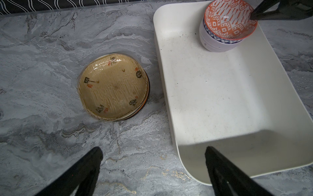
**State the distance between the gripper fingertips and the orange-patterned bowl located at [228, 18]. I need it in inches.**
Estimated at 14.8 in.

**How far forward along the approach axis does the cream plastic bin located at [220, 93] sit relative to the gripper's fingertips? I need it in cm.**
Approx. 19.3 cm.

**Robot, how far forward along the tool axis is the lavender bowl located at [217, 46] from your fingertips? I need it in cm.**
22.5 cm from the fingertips.

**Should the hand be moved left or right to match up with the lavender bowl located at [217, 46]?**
Pretty sure it's right.

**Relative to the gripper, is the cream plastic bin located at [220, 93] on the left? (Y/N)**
N.

